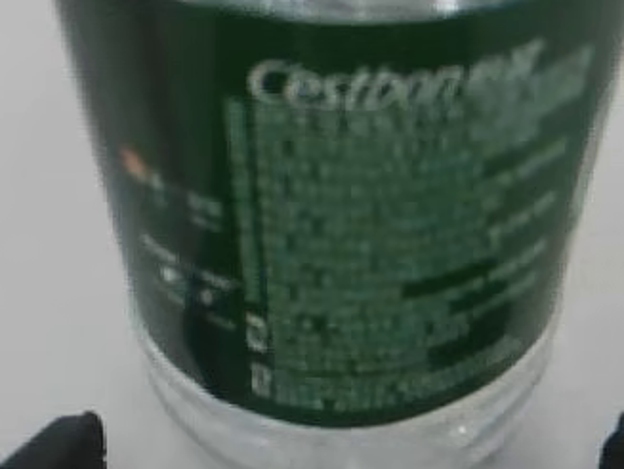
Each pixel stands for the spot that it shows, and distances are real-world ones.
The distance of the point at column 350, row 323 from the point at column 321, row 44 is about 0.032 metres.
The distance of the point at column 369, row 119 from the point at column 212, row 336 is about 0.034 metres.
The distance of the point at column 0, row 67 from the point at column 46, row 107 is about 0.018 metres.
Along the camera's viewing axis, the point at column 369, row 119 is 0.075 metres out.
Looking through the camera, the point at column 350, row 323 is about 0.091 metres away.
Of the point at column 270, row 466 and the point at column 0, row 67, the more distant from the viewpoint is the point at column 0, row 67.
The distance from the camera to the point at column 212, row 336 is 0.099 metres.
